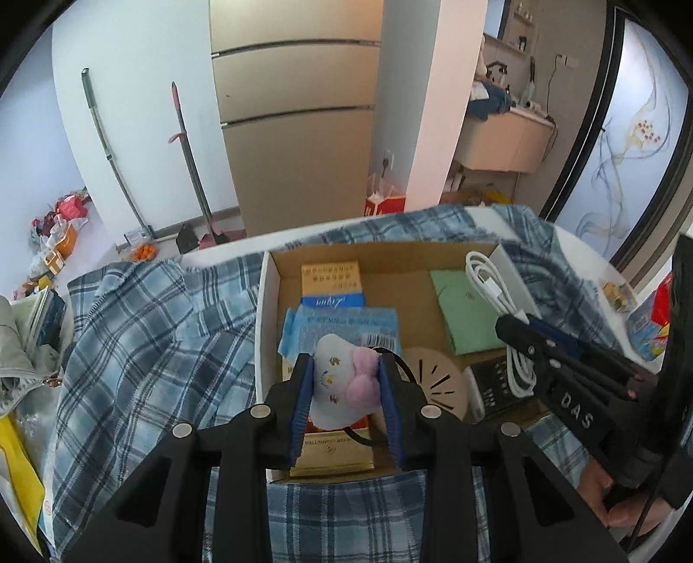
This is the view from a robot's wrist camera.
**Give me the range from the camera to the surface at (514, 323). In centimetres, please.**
15.2 centimetres

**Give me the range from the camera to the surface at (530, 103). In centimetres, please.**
109.3 centimetres

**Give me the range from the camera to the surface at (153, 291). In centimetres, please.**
23.2 centimetres

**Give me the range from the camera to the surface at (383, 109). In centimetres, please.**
114.3 centimetres

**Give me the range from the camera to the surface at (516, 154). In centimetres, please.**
118.5 centimetres

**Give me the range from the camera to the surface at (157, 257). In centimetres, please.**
126.1 centimetres

